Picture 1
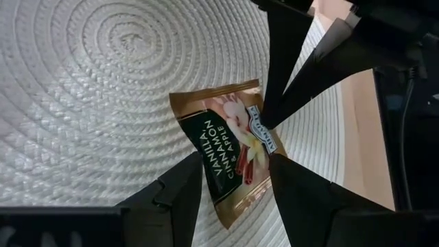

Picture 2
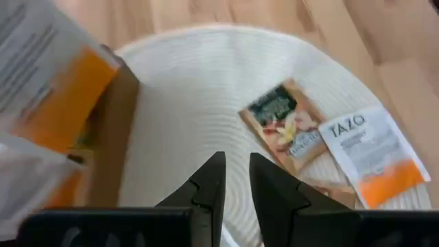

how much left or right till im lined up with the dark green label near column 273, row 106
Right by 0.040 meters
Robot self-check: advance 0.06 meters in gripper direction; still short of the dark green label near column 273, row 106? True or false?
True
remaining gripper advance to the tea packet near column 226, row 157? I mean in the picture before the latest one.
~0.017 meters
